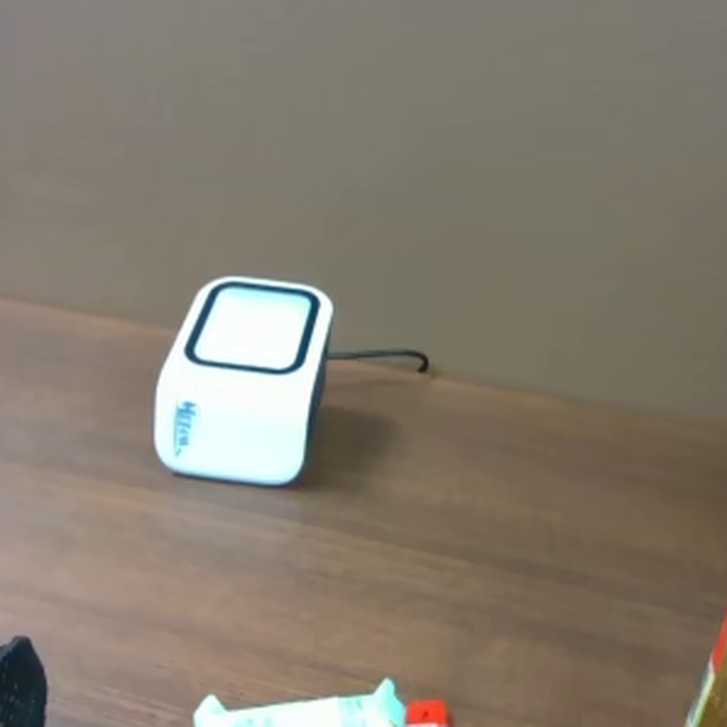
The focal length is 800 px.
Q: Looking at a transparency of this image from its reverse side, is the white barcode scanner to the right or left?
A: right
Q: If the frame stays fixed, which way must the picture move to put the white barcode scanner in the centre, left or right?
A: right
